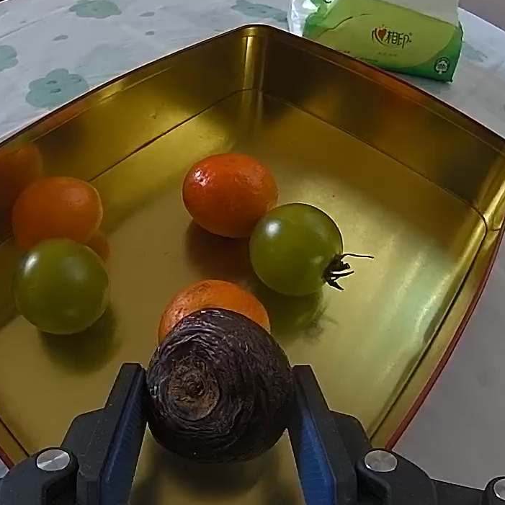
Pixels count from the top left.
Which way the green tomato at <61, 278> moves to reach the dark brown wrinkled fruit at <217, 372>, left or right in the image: right.
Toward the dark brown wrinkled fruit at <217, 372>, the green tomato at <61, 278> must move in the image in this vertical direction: down.
